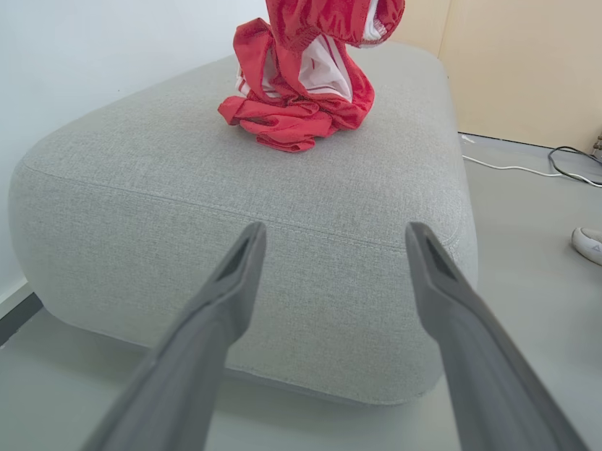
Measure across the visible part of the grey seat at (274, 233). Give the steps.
True span ≈ 53.8 cm
Edge pixels: (16, 256), (473, 216)
Span in pixels = √((473 - 16)² + (256 - 216)²) = 459 px
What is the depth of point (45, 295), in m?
0.420
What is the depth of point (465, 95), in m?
1.401
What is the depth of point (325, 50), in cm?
38.2
